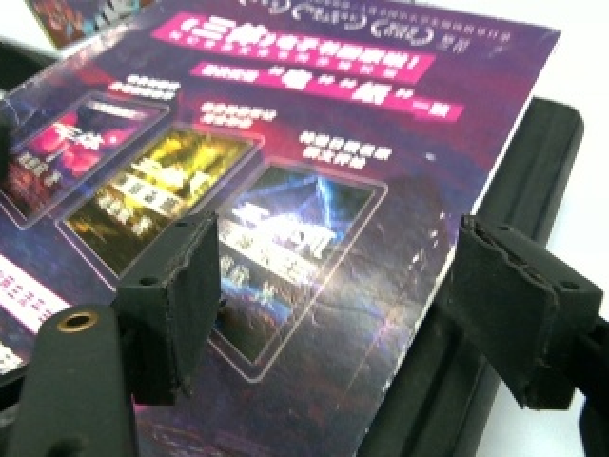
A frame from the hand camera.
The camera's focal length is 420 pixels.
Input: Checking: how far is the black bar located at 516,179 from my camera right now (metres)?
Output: Around 0.138 m.
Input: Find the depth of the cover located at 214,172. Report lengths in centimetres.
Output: I'd say 14.4 cm.
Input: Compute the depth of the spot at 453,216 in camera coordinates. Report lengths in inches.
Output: Estimated at 4.2 in.
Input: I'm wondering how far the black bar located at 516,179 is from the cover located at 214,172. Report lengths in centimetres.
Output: Around 10.2 cm.
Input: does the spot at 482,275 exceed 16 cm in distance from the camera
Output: no
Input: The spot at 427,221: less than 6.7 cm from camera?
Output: no
